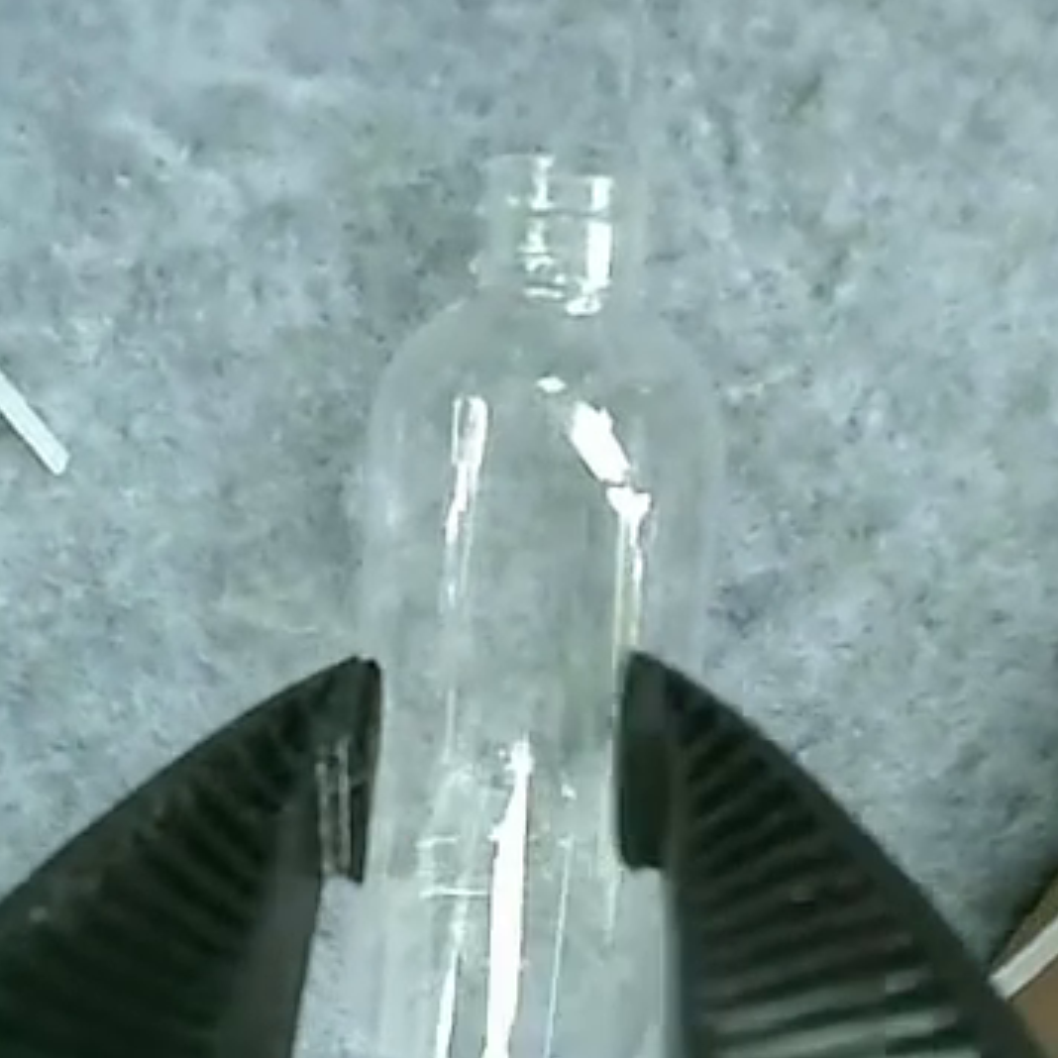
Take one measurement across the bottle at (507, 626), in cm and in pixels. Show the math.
True span ≈ 4.5 cm
Opposite edges: (362, 613), (696, 645)
Span in pixels = √((696 - 362)² + (645 - 613)²) = 336 px
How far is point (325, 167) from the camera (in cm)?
16.1
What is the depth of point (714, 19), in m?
0.156
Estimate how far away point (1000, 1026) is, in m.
0.084
